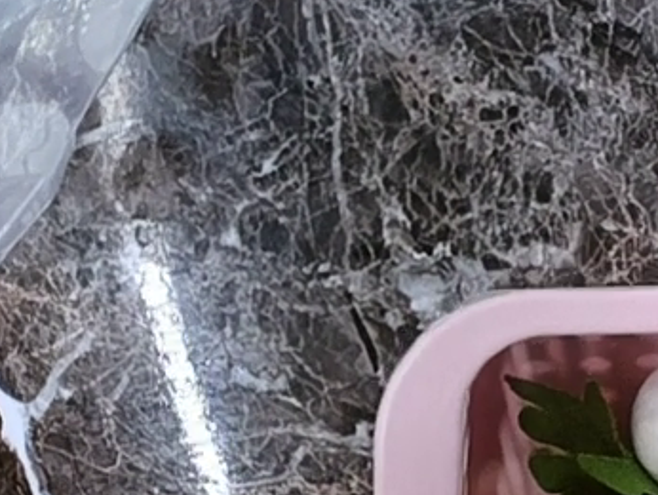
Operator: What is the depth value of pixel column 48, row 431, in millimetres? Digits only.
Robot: 182
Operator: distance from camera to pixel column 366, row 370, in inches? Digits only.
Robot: 6.5
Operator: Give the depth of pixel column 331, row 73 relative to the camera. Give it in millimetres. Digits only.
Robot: 162
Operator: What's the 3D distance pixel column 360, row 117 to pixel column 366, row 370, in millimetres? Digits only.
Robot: 64
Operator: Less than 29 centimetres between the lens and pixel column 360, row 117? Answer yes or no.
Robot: Yes
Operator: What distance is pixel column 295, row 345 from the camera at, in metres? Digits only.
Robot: 0.167
